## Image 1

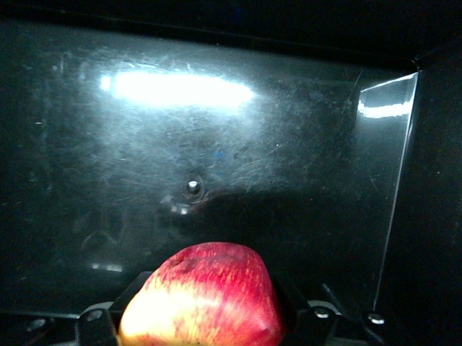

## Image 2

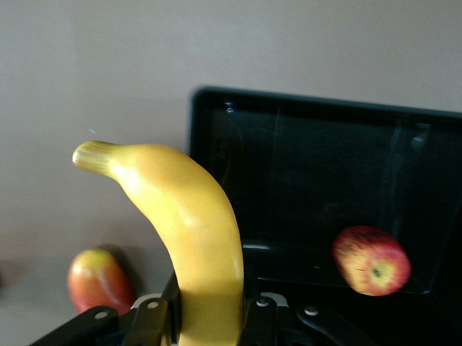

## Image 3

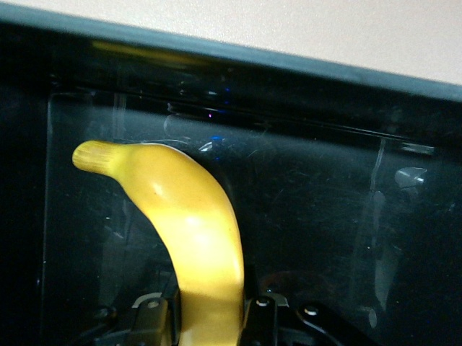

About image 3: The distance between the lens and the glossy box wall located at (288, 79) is 7.7 centimeters.
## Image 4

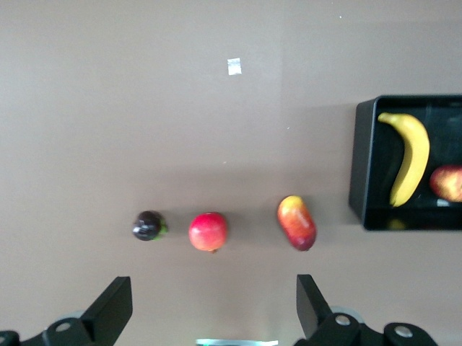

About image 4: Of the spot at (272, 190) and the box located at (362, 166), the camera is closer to the box located at (362, 166).
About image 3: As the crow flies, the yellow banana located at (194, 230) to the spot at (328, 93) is 7.7 centimeters.
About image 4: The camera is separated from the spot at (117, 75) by 55.5 centimeters.
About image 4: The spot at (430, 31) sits 51.5 centimeters from the camera.
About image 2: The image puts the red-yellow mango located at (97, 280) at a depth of 32.1 centimeters.
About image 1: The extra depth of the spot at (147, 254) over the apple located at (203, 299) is 10.5 centimeters.
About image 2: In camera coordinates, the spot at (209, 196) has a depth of 12.7 centimeters.
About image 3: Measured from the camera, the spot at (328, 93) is 8.7 centimeters away.
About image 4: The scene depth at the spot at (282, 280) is 65.0 centimeters.
